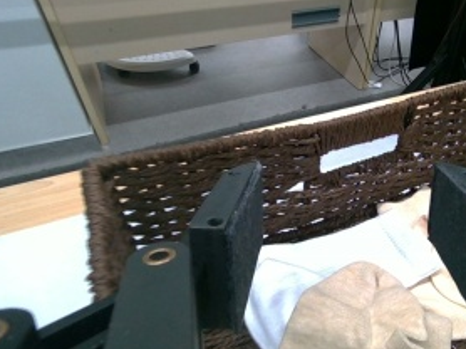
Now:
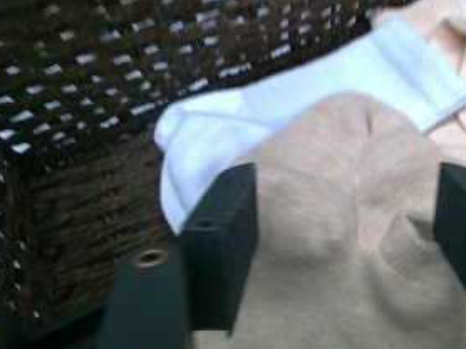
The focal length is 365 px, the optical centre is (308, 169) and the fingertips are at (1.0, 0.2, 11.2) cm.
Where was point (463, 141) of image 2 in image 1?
[434, 296]
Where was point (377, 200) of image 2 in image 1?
[383, 323]
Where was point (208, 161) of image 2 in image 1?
[277, 291]
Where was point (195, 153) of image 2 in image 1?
[269, 285]
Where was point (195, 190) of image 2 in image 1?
[268, 308]
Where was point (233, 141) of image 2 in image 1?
[292, 280]
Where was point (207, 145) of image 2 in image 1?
[276, 280]
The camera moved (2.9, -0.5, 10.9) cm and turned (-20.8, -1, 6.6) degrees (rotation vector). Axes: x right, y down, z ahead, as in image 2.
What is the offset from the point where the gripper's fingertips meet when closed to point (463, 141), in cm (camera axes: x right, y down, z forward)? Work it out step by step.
Match in image 1: (434, 296)
Lens distortion: small
Corrected for the turn = (434, 296) rotated by (20.8, 1, -6.6) degrees = (441, 145)
Shift in x = 441 - 463 = -22 px
Pixels from centre = 441 - 308 = 133 px
Depth = (focal length * move right - pixels from centre * move ahead) / shift = (365 * 2.9 - 133 * 10.9) / (-22) = (1058.5 - 1449.7) / (-22) = -391.2 / (-22) = 17.8 cm
Right of the camera = (x - centre x) * depth / focal length = (463 - 308) * 17.8 / 365 = 7.6 cm
Down from the camera = (y - centre y) * depth / focal length = (141 - 169) * 17.8 / 365 = -1.4 cm
From the fingertips = (right, down, depth) - fingertips = (7.6, -1.4, 17.8) - (1.0, 0.2, 11.2) = (6.6, -1.6, 6.6) cm
Would the fingertips close on that exact spot? no
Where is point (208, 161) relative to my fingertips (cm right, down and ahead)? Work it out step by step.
Match in image 1: (277, 291)
Lens distortion: small
Corrected for the turn = (277, 291) rotated by (20.8, 1, -6.6) degrees = (291, 157)
Shift in x = 291 - 208 = 83 px
Pixels from centre = 291 - 308 = -17 px
Depth = (focal length * move right - pixels from centre * move ahead) / shift = (365 * 2.9 - (-17) * 10.9) / 83 = (1058.5 - (-185.3)) / 83 = 1243.8 / 83 = 15.0 cm
Right of the camera = (x - centre x) * depth / focal length = (208 - 308) * 15.0 / 365 = -4.1 cm
Down from the camera = (y - centre y) * depth / focal length = (161 - 169) * 15.0 / 365 = -0.3 cm
From the fingertips = (right, down, depth) - fingertips = (-4.1, -0.3, 15.0) - (1.0, 0.2, 11.2) = (-5.1, -0.5, 3.8) cm
Would the fingertips close on that exact spot? no
